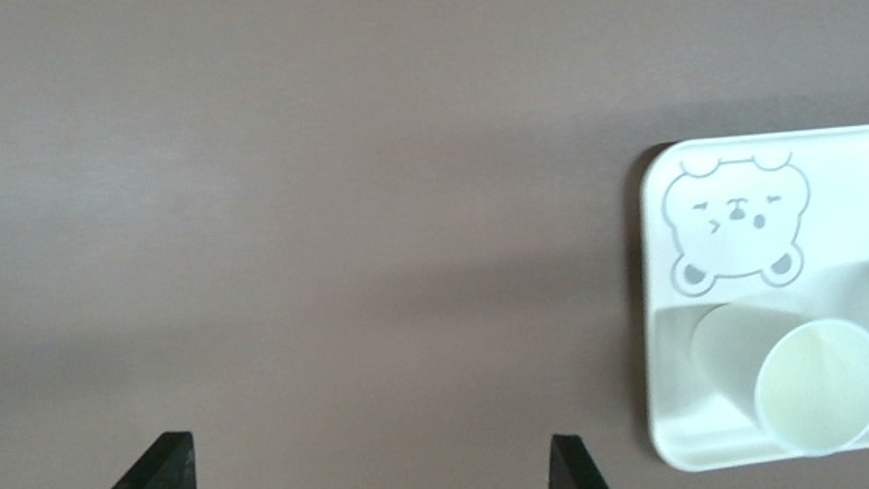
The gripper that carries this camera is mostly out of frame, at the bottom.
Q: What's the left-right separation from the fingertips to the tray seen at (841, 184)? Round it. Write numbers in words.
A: Thirty centimetres to the right.
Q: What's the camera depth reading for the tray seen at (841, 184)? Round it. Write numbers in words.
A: Forty centimetres.
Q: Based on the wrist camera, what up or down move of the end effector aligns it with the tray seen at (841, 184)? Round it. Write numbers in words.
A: Eight centimetres up.
